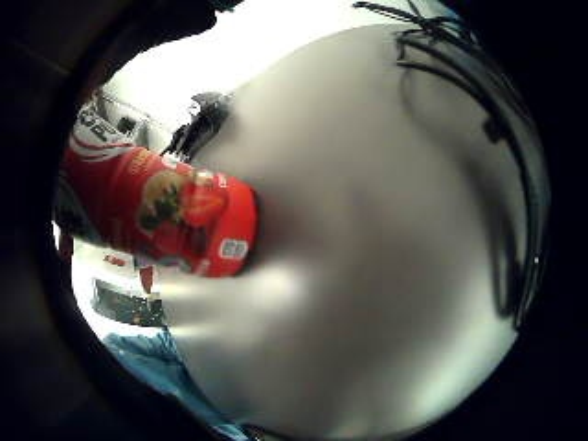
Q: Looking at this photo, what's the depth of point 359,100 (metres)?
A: 0.086 m
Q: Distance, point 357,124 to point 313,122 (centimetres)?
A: 3.8 cm
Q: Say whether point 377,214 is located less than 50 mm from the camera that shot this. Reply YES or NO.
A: NO
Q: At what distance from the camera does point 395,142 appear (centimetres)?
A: 6.9 cm
